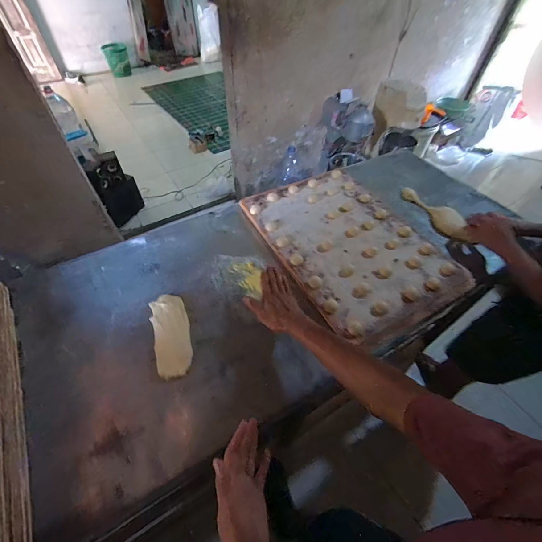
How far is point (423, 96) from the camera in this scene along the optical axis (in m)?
2.016

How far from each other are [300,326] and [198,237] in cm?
44.7

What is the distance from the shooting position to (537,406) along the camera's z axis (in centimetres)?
89.3

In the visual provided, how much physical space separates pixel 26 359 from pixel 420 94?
2.530 m

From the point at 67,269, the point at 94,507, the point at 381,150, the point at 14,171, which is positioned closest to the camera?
the point at 94,507

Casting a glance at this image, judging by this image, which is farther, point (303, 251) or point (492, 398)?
point (492, 398)

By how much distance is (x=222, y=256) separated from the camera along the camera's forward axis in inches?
32.12

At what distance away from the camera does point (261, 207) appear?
0.921m

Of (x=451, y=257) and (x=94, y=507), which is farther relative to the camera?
(x=451, y=257)

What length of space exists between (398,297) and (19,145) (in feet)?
5.870

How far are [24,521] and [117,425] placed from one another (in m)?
0.172

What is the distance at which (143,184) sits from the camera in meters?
2.366

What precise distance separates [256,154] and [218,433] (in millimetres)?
1833

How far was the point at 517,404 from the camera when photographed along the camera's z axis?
0.935 meters

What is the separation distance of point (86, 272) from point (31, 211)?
1.079 metres

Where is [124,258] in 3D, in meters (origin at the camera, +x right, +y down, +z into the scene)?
(-0.408, -0.034, 0.799)

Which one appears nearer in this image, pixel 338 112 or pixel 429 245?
pixel 429 245

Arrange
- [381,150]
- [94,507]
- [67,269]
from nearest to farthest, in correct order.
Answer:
[94,507] < [67,269] < [381,150]

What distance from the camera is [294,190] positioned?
38.11 inches

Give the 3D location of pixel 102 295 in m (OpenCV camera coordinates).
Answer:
(-0.431, 0.063, 0.734)

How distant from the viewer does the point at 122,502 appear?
0.492 m

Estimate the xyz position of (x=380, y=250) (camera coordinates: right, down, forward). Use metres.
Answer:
(0.307, -0.057, 0.804)

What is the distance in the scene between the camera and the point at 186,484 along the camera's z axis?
21.08 inches
